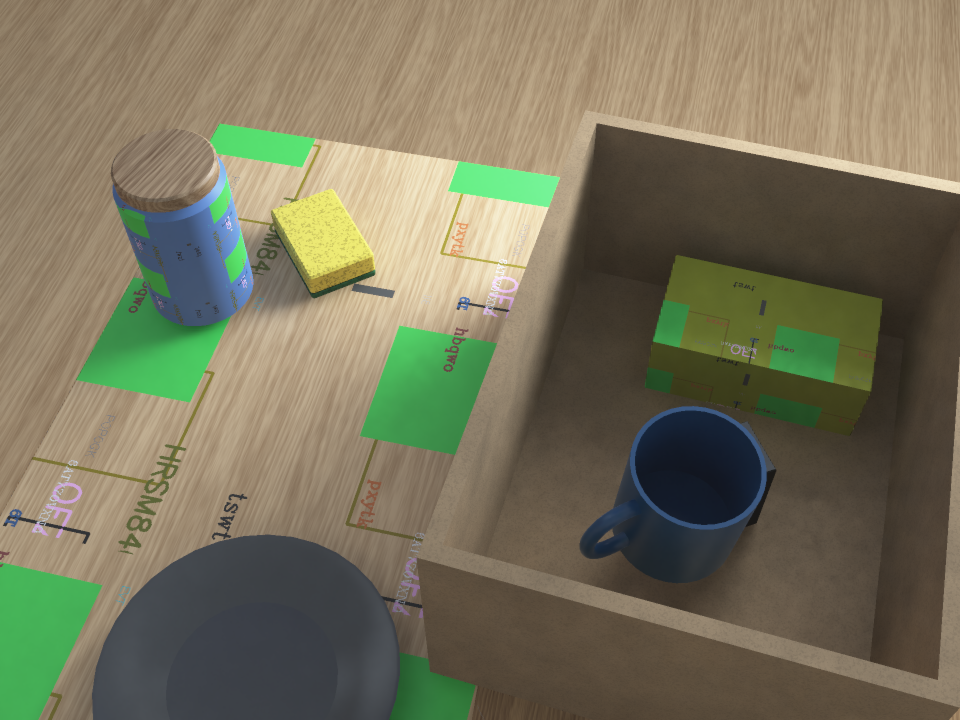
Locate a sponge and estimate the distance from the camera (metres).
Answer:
(323, 243), 0.989 metres

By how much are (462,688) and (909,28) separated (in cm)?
238.0

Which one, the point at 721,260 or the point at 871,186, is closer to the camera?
the point at 871,186

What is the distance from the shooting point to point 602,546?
72.0cm

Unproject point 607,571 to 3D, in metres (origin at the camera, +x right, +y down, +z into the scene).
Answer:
(0.093, 0.154, 0.823)

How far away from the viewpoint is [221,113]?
99.06 inches

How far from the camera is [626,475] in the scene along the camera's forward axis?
2.288 ft

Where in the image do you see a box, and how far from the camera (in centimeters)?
[765,345], 86.6 centimeters

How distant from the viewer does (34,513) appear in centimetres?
86.2

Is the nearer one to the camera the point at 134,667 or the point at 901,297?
the point at 134,667

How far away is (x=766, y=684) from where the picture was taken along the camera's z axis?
0.64 m

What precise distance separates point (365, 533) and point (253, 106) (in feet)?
6.12

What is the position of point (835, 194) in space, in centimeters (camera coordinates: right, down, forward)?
(26.7, -12.4, 85.1)

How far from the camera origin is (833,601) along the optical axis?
2.648ft

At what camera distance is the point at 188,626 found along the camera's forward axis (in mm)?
799

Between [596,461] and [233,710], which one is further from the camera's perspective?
[596,461]

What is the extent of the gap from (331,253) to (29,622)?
381 millimetres

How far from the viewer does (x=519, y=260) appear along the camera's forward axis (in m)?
1.01

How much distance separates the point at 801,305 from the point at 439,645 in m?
0.39
